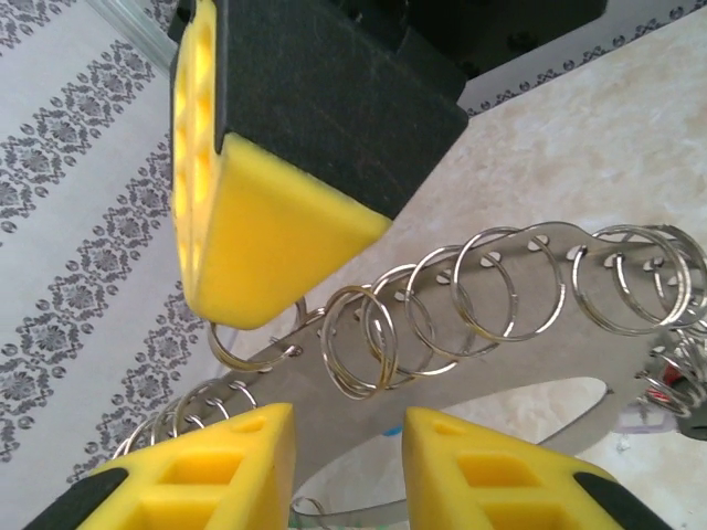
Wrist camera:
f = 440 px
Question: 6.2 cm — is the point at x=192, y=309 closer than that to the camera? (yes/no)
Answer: No.

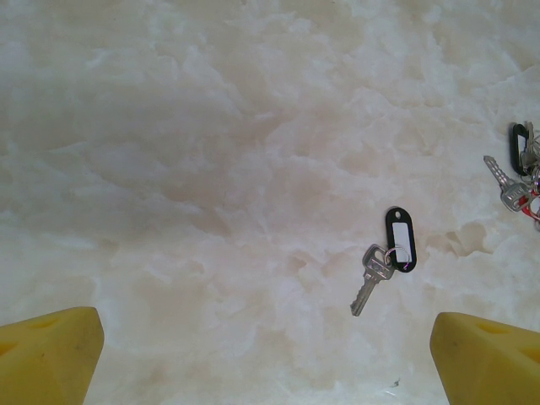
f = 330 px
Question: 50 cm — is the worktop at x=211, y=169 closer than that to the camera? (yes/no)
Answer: Yes.

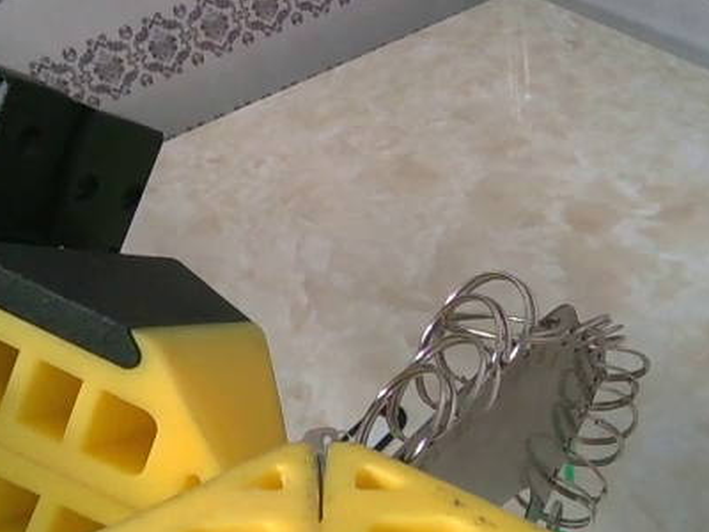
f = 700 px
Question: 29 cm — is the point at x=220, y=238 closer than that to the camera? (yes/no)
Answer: No.

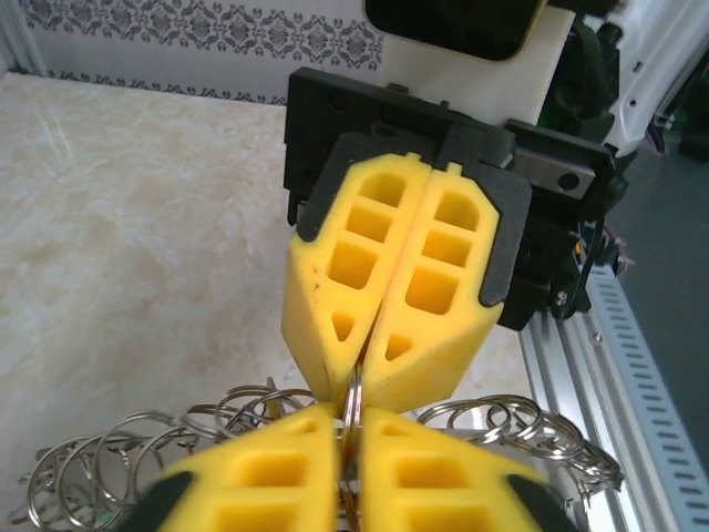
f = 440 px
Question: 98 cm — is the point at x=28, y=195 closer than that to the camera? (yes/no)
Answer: Yes.

